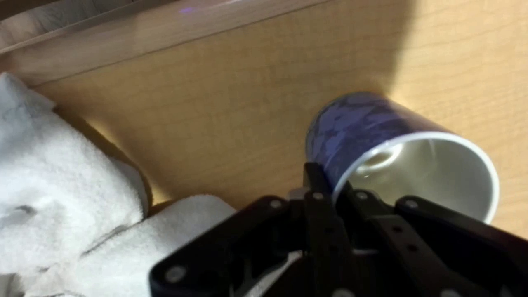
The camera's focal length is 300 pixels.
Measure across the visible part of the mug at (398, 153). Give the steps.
Actual size ≈ 10.1 cm
Opposite edges: (305, 141), (493, 166)
Apparent size = √((493 − 305)² + (166 − 141)²) = 190 px
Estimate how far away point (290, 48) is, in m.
0.201
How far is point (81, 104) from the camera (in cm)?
20.7
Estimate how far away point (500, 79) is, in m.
0.217
